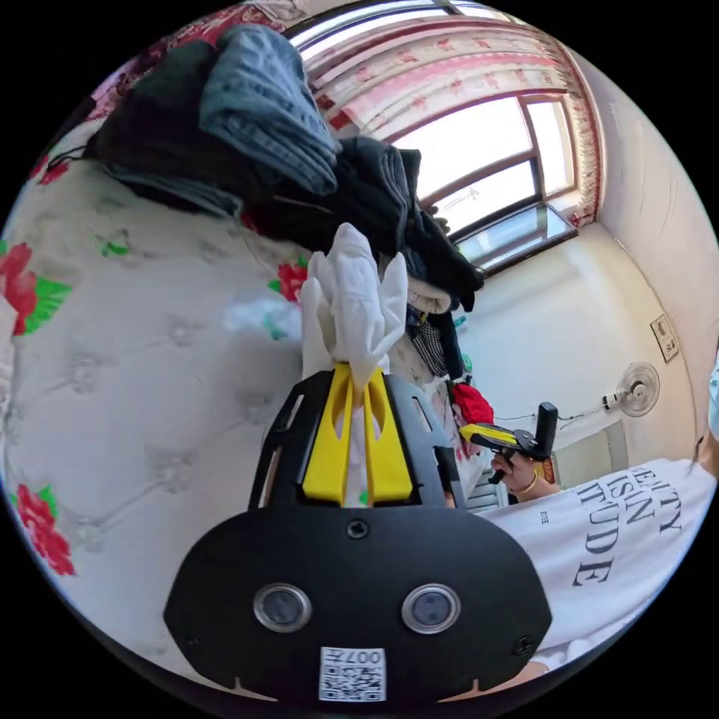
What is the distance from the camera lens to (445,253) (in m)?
0.59

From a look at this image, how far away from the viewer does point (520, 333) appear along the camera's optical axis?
6.362 ft

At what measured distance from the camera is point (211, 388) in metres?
0.22

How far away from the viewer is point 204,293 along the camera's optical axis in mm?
244

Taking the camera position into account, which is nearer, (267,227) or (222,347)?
(222,347)

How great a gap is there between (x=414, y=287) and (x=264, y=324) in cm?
57.1

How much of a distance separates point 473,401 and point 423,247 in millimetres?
881

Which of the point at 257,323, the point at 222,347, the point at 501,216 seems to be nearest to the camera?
the point at 222,347

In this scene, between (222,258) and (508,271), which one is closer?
(222,258)

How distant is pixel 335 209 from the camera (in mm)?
458

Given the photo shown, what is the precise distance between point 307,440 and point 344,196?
568mm

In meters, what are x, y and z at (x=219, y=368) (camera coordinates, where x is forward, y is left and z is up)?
(0.234, 0.184, -0.002)

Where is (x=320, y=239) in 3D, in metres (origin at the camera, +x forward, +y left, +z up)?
(0.509, 0.117, 0.347)

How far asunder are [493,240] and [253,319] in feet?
9.54

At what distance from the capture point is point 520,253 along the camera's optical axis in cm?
176.1

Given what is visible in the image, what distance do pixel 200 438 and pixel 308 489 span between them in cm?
20.6

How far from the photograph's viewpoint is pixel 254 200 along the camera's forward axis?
344 millimetres

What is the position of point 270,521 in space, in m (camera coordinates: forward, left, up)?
(0.046, 0.026, -0.043)

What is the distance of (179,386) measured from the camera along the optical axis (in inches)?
7.20

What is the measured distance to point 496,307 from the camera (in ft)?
7.06

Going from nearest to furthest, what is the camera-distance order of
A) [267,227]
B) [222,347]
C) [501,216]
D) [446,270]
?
1. [222,347]
2. [267,227]
3. [446,270]
4. [501,216]

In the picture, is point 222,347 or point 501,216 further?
point 501,216

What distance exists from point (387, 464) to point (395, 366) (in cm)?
62.2
